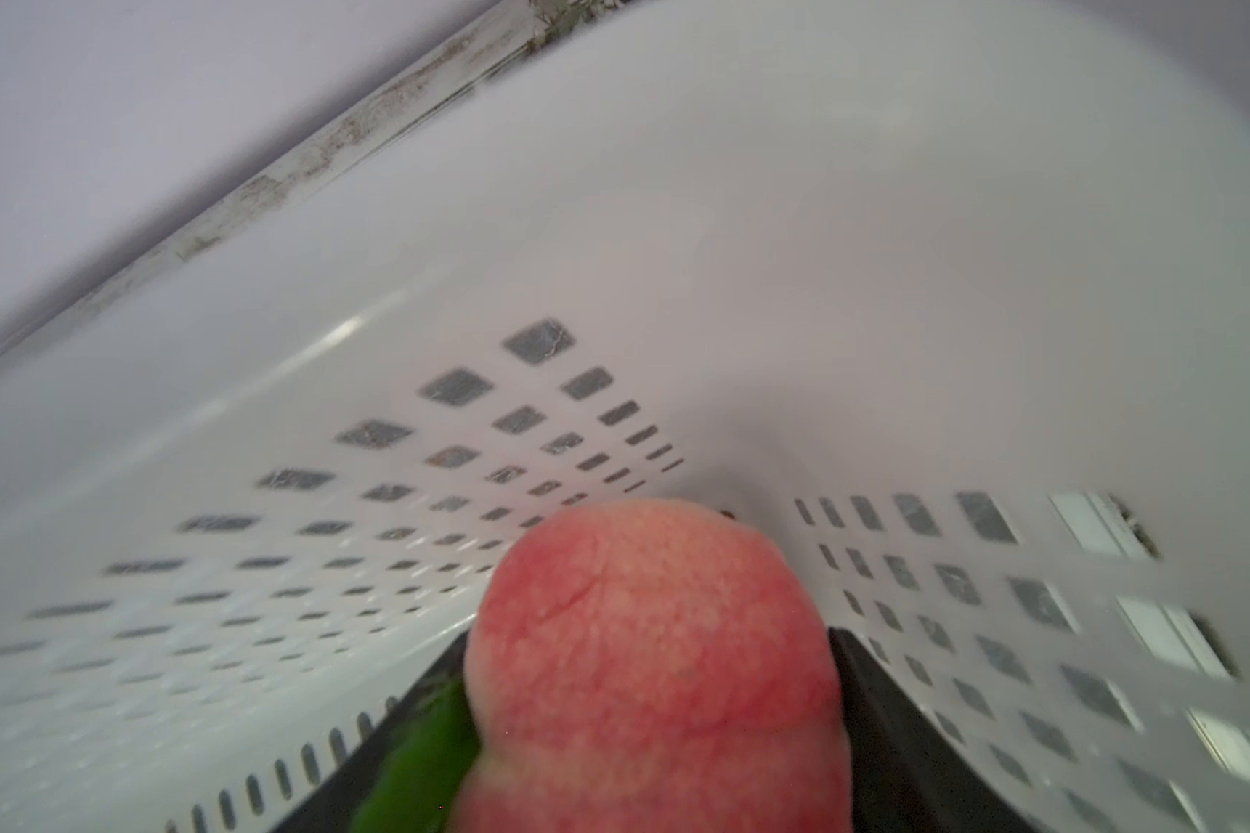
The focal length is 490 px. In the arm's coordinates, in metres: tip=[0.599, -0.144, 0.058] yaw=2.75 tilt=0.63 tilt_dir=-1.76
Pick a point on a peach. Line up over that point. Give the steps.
Peach: at (654, 683)
Spot straight below the gripper: (673, 608)
Error right in the picture: about 0.004 m
Error up in the picture: about 0.008 m, ignoring height (the point only appears below the landing spot because of the viewpoint)
Picture right, in the arm's axes = (cos(yaw), sin(yaw)) = (cos(2.75), sin(2.75)) = (-0.924, 0.382)
Picture up, in the arm's axes = (-sin(yaw), cos(yaw)) = (-0.382, -0.924)
Move = error right * picture right + error up * picture up = 0.004 * (-0.924, 0.382) + 0.008 * (-0.382, -0.924) = (-0.007, -0.006) m
Target = tip + move = (0.599, -0.144) + (-0.007, -0.006) = (0.592, -0.150) m
Distance to move = sqrt((-0.007)^2 + (-0.006)^2) = 0.009 m
Lined up already (within 0.02 m)? 0.009 < 0.02, so yes
